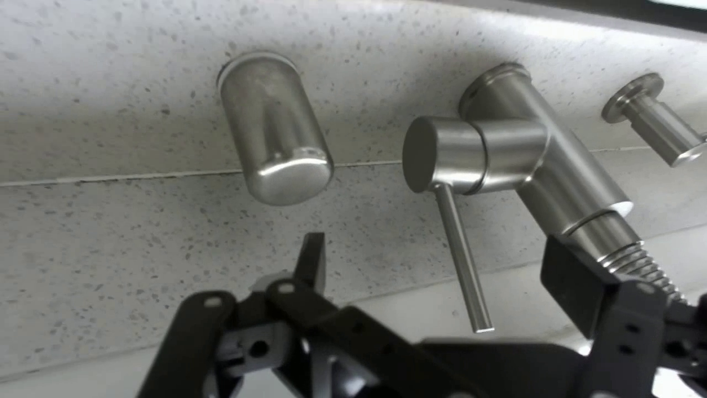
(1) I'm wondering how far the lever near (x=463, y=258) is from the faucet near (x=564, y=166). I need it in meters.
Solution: Around 0.087 meters
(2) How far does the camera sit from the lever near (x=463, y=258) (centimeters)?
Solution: Around 20.2 centimeters
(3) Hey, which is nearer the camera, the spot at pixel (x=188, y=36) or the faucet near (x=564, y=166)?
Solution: The spot at pixel (x=188, y=36)
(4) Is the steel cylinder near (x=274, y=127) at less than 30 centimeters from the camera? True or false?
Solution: True
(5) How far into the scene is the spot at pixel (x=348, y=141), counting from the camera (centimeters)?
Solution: Around 27.9 centimeters
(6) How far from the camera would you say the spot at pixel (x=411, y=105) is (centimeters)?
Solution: Around 27.2 centimeters
